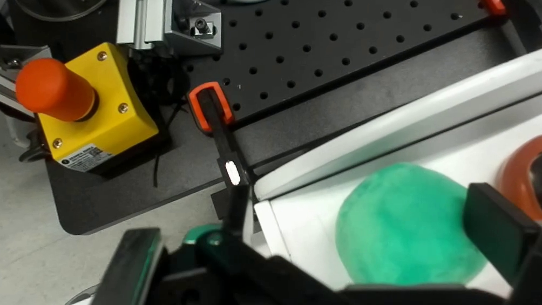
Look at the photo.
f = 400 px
the camera and the white countertop at <299, 220> less than 17 cm apart? (Y/N)
Answer: N
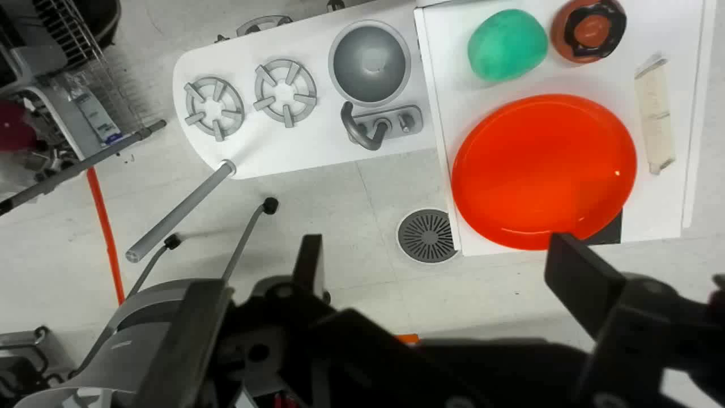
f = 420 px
the camera and the point at <106, 103> less than 66 cm apart? (Y/N)
Answer: N
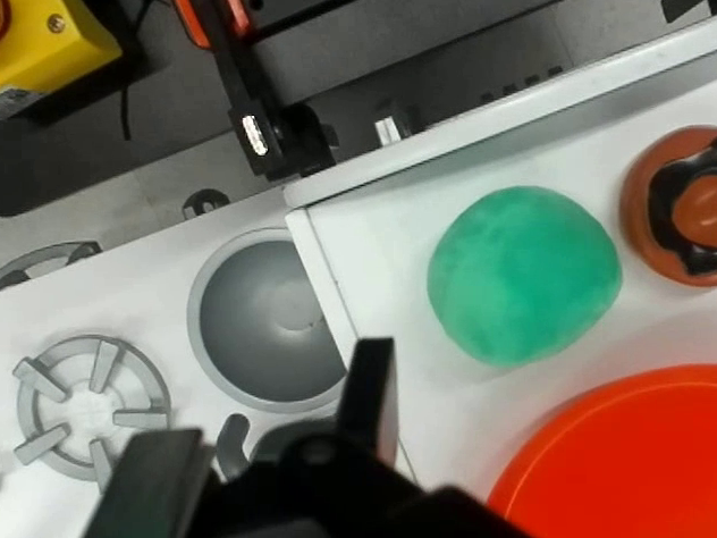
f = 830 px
the camera and the sink at <259, 324> less than 100 cm apart? (Y/N)
Answer: Y
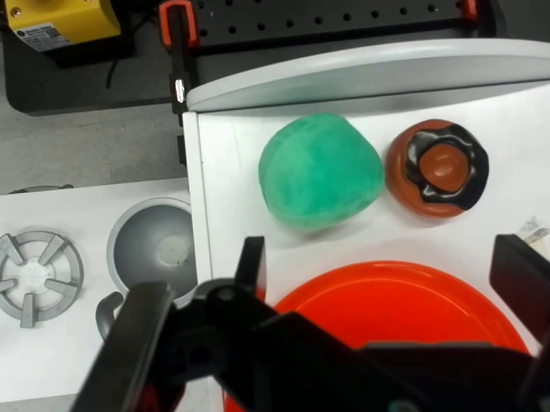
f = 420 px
the camera and the plate at <397, 304> less than 10 cm apart? (Y/N)
Answer: N
